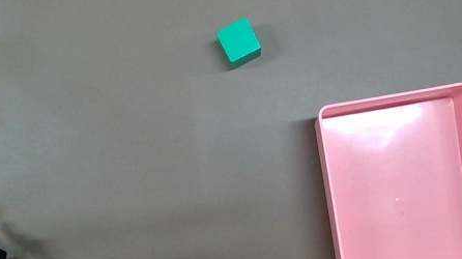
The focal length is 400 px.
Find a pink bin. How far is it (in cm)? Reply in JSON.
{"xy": [414, 160], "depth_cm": 62.8}
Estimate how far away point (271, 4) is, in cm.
60.7
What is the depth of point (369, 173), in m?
0.63
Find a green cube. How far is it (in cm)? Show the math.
Location: (239, 42)
Opposite edges: (230, 25), (248, 60)
Apparent span = √((248 − 230)² + (60 − 25)²) = 39 px
True span ≈ 5.4 cm
Depth = focal length × true span ÷ apparent span = 400 × 5.4 ÷ 39 = 55.4 cm
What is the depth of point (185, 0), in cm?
60.7
